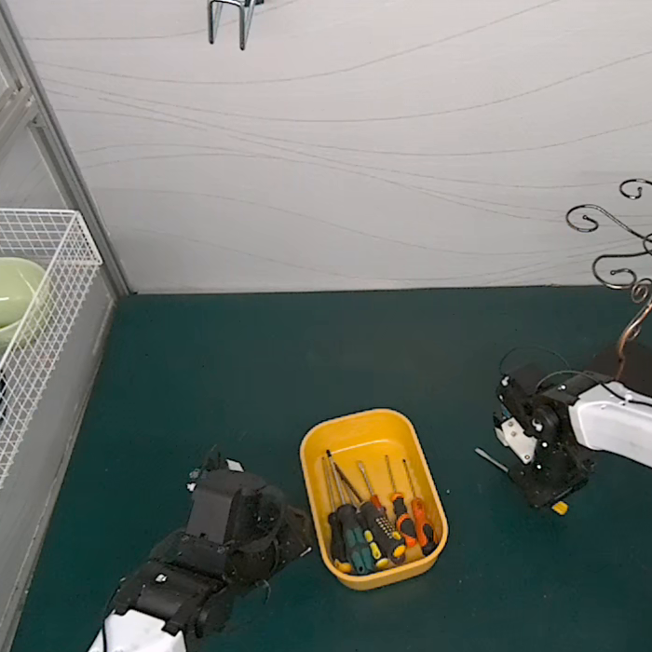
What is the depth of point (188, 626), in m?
0.56
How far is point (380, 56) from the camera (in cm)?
94.3
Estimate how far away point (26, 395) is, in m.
0.68
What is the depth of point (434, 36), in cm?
91.5
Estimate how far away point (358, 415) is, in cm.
98.2
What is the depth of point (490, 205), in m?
1.14
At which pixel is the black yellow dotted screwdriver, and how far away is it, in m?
(384, 531), 0.890 m
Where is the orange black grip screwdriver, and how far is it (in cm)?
(424, 535), 90.6 cm
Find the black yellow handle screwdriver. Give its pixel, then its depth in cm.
(339, 516), 92.0 cm
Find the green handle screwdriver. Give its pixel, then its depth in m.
(349, 523), 0.909 m
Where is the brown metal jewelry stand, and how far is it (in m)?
(634, 275), 0.789 m
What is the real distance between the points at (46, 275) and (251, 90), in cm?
42.5
